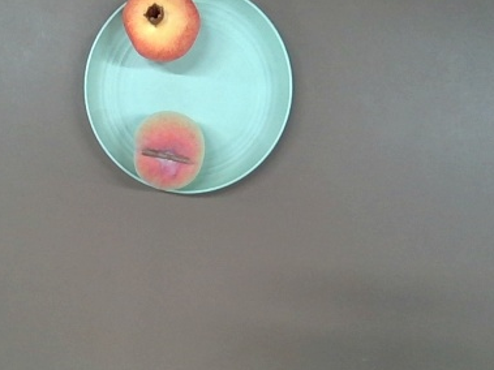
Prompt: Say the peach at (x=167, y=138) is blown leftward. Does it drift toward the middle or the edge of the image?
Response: the edge

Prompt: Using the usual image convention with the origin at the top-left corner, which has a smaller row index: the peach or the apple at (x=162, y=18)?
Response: the apple

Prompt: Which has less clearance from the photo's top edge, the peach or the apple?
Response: the apple

